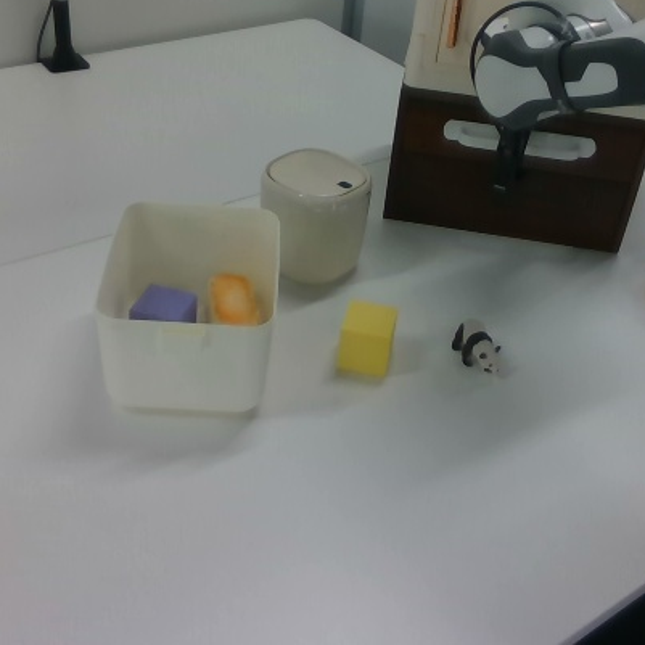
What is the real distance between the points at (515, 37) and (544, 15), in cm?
8.2
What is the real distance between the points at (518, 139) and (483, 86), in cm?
21.4
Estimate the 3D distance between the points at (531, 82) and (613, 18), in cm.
13.5
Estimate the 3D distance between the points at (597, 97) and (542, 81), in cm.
7.0
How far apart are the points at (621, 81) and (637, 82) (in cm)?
1.6
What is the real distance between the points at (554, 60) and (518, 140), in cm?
29.8
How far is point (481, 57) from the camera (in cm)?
101.2
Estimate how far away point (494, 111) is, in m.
1.019
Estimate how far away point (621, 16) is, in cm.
101.6
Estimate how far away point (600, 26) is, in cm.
100.5
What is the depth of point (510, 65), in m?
0.975
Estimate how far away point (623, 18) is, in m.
1.016
